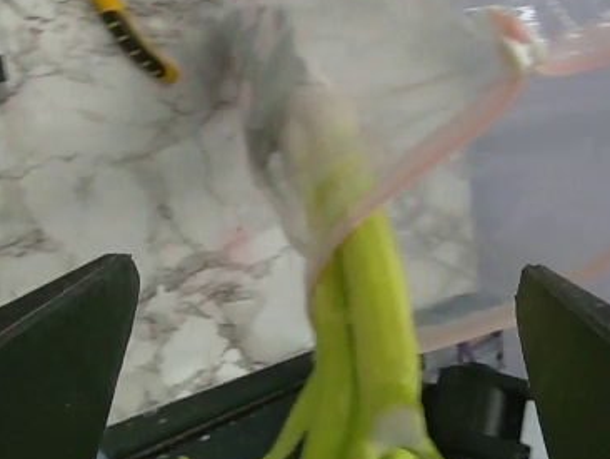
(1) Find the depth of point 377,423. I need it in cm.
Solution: 14.9cm
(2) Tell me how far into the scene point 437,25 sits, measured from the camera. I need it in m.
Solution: 0.224m
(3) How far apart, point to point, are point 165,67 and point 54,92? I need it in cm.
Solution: 7.4cm
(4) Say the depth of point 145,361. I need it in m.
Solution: 0.417m
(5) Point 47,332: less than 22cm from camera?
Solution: yes
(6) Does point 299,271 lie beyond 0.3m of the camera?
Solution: yes
